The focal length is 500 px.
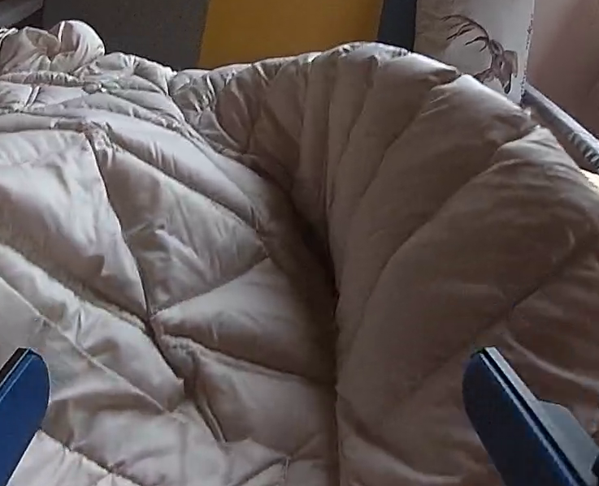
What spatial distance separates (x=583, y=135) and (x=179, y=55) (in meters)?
0.884

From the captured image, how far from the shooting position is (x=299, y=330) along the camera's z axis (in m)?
0.208

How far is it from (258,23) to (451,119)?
37.01 inches

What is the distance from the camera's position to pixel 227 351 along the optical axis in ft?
0.610

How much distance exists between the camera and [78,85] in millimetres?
331

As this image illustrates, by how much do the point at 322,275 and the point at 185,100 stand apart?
0.164m

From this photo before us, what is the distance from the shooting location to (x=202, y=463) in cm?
14.3

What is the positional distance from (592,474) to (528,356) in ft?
0.186

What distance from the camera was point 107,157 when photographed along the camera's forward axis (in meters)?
0.201

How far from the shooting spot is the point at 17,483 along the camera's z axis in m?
0.102

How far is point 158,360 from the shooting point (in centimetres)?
17.0

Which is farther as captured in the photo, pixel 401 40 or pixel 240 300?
pixel 401 40

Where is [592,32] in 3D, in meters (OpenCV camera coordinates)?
(1.017, -0.693, 1.382)

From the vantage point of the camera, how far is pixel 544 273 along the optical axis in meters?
0.129

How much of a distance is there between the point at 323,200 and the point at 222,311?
0.091m

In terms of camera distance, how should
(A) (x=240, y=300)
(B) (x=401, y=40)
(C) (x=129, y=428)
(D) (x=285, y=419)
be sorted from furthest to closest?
(B) (x=401, y=40)
(A) (x=240, y=300)
(D) (x=285, y=419)
(C) (x=129, y=428)

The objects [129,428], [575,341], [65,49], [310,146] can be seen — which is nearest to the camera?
[575,341]

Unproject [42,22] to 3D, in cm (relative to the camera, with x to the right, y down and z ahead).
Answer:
(-56.7, -49.3, 93.1)

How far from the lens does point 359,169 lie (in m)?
0.219

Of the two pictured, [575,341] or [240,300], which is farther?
[240,300]

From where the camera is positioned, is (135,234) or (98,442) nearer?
(98,442)

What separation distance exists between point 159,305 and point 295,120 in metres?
0.146

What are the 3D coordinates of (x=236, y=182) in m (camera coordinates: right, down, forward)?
(-0.033, -0.032, 0.265)
